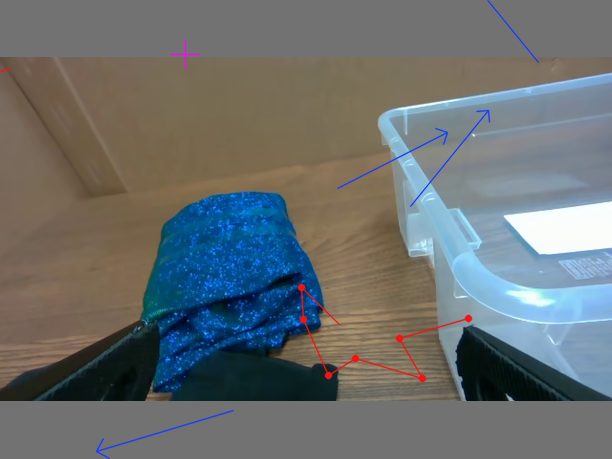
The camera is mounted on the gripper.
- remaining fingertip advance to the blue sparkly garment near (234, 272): 16.6 centimetres
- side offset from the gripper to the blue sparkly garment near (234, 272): left: 6.6 centimetres
